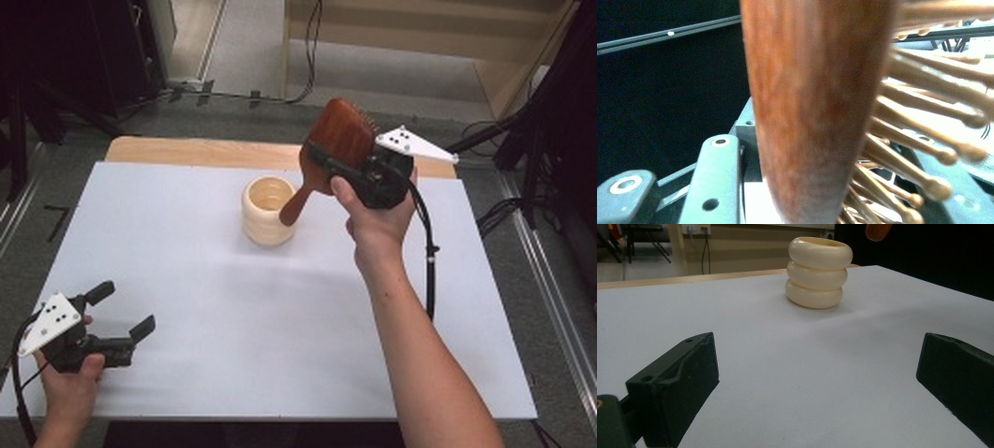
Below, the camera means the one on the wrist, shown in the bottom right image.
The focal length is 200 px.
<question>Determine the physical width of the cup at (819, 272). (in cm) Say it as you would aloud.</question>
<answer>Ten centimetres.</answer>
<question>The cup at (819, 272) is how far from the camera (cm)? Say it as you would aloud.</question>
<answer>Thirty-one centimetres.</answer>
